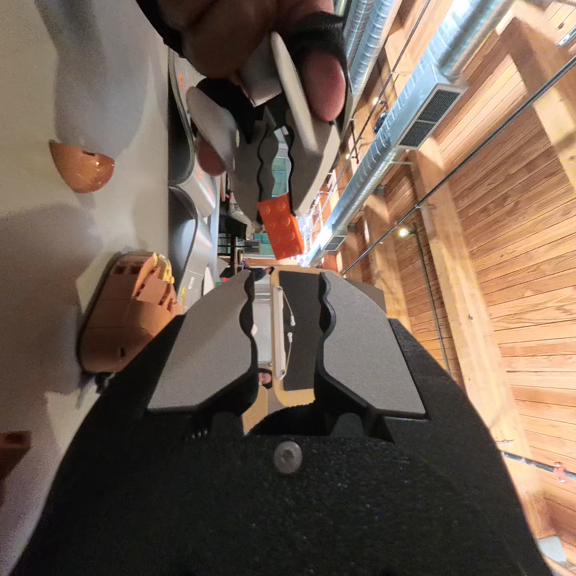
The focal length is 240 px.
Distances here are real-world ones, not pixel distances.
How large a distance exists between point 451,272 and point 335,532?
3152mm

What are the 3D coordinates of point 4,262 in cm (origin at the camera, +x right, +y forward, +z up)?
(-9.1, 7.7, 0.8)

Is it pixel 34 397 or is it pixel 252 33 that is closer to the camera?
pixel 34 397

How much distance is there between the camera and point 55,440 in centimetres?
9.9

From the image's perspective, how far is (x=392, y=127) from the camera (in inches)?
108.00

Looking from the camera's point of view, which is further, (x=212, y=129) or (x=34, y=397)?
(x=212, y=129)

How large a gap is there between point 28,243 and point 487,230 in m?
3.38

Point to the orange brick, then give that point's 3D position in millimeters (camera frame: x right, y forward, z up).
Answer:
(280, 230), at (-4, 126, 30)

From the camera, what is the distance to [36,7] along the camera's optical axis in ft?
0.29

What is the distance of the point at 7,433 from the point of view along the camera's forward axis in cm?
7.5

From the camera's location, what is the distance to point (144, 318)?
125 millimetres

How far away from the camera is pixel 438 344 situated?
3.23m

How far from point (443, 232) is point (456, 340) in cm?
120.9

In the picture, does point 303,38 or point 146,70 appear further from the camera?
point 146,70

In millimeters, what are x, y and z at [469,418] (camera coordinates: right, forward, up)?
(47, 62, -33)

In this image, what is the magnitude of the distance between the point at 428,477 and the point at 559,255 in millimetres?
2917

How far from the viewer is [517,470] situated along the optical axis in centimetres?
213.1

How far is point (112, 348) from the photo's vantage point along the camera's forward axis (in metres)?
0.11
